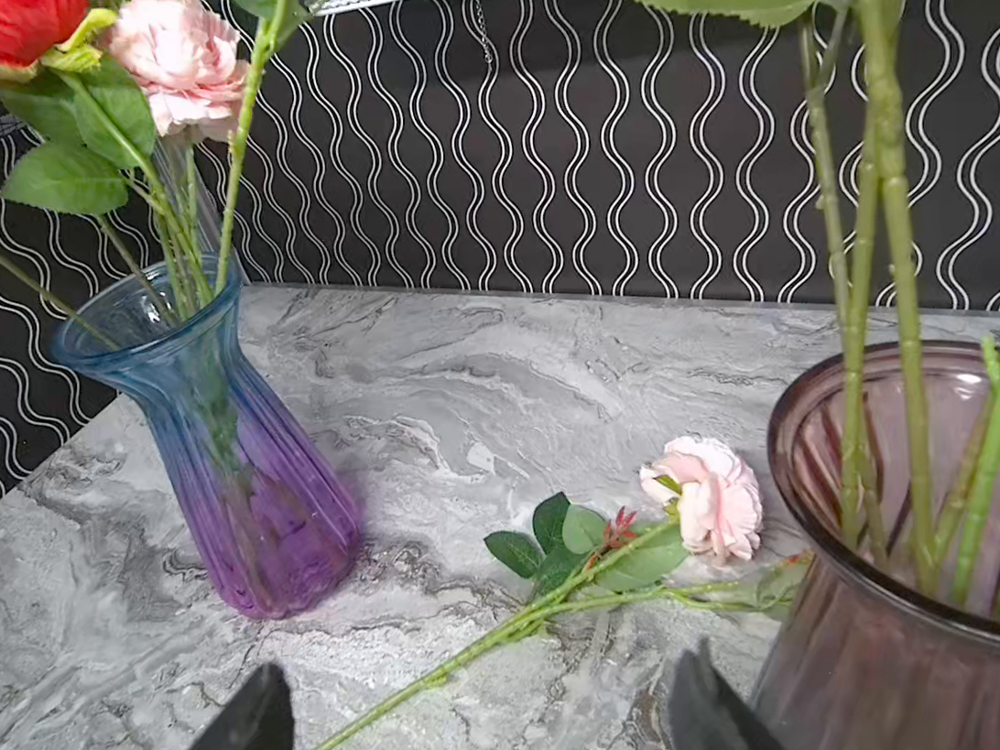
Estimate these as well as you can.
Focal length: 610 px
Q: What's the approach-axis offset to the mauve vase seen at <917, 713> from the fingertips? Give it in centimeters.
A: 4.7 cm
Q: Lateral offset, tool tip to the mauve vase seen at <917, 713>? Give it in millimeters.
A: right by 125 mm
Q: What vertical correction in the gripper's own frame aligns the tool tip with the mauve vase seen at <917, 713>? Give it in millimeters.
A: down by 77 mm
